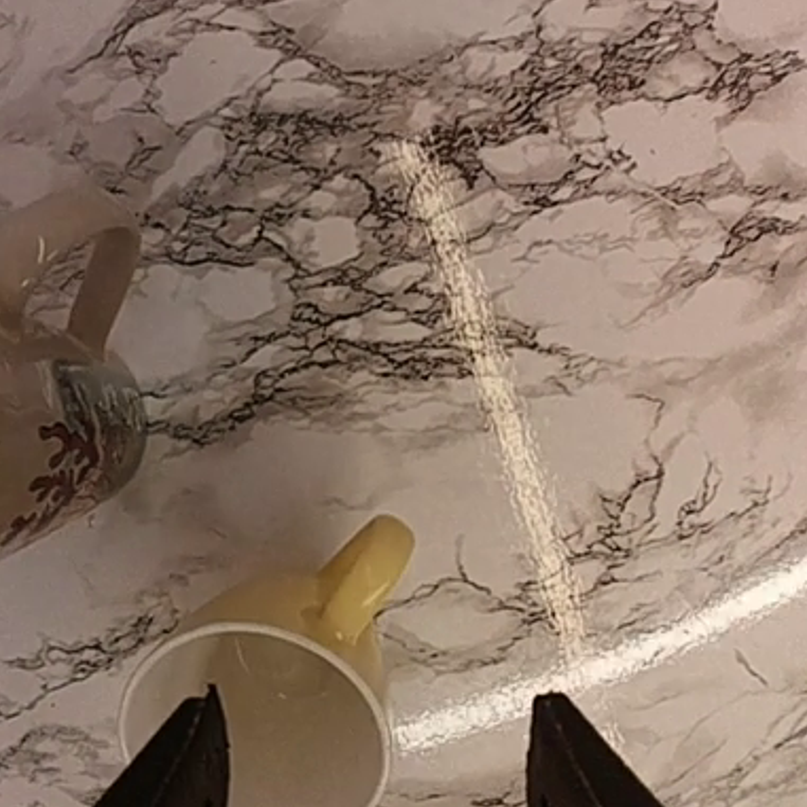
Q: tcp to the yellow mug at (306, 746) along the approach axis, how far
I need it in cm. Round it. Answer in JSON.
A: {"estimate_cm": 9}
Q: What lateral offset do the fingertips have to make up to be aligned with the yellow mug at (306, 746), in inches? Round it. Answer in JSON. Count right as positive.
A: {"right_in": -1}
